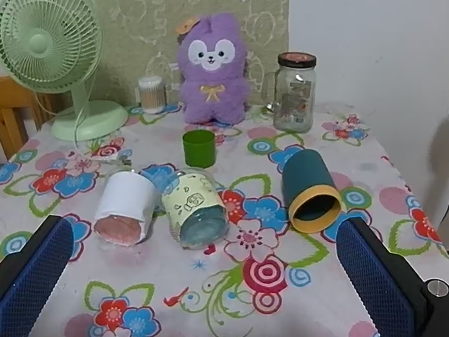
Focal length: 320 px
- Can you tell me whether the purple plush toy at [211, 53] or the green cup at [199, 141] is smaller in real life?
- The green cup
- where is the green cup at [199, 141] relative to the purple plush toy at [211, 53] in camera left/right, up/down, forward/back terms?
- 2.1 cm left; 16.9 cm down; 8.6 cm back
